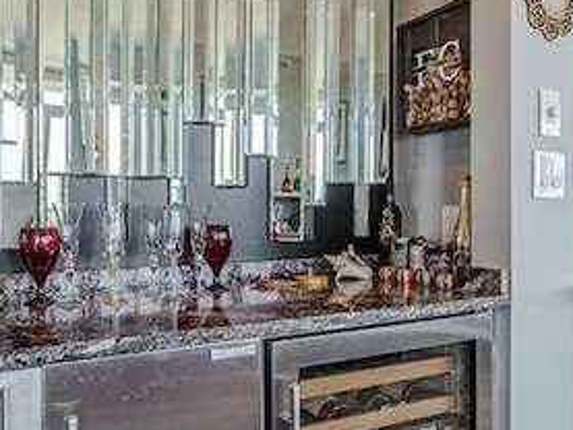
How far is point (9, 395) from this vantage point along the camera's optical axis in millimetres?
1243

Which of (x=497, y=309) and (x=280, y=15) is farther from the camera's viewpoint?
(x=280, y=15)

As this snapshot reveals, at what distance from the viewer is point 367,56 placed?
238cm

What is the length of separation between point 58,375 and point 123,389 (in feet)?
0.41

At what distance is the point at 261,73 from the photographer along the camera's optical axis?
2173 millimetres

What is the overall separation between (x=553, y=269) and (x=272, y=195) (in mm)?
919

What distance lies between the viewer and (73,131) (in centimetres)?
188

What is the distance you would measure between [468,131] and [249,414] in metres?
1.21

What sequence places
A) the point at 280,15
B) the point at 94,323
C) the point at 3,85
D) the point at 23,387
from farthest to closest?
the point at 280,15 > the point at 3,85 > the point at 94,323 > the point at 23,387

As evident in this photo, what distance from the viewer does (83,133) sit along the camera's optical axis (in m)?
1.89

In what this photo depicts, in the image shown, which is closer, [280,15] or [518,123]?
[518,123]

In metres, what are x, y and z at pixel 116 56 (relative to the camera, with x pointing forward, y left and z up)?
(1.93, 0.47, 0.44)

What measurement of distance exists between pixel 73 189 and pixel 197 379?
0.78 m

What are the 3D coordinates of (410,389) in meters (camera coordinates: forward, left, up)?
(1.90, -0.35, -0.49)

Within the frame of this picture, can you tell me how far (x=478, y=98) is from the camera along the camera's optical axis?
1.92 meters

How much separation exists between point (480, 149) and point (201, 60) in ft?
2.86

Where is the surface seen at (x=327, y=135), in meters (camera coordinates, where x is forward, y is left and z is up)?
(2.31, -0.14, 0.27)

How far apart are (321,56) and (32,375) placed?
1440mm

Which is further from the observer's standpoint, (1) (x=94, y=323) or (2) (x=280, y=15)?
(2) (x=280, y=15)

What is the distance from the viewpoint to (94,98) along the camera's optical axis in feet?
6.23

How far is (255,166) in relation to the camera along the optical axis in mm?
2255

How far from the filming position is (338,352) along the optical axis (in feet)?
5.22

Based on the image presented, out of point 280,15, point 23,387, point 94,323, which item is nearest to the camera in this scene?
point 23,387
